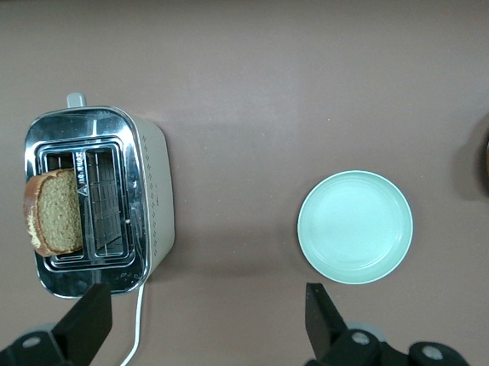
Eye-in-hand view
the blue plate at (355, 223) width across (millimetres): 199
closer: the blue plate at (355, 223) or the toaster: toaster
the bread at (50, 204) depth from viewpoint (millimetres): 397
